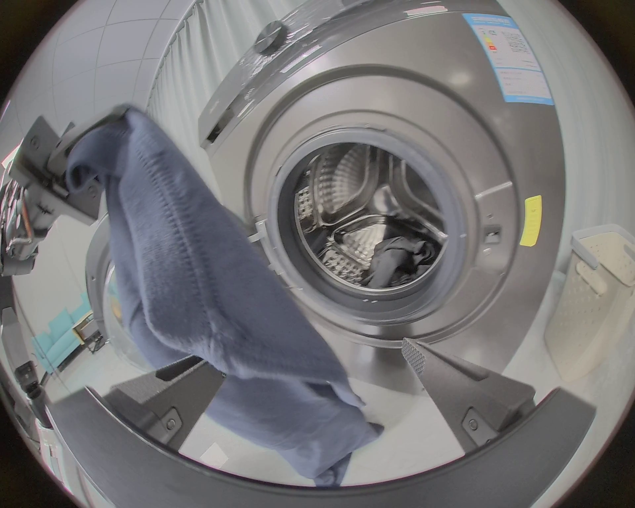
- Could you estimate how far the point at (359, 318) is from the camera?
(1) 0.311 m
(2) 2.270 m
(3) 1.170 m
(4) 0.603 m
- (1) 0.311 m
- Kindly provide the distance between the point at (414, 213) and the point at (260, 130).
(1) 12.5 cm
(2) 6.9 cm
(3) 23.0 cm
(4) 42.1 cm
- (4) 42.1 cm
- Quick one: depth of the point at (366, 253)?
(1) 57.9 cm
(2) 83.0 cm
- (1) 57.9 cm
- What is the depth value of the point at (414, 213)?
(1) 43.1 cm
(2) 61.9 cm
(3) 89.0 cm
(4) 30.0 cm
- (1) 43.1 cm
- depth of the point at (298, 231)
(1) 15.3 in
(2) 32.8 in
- (1) 15.3 in
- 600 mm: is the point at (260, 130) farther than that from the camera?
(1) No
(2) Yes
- (1) No
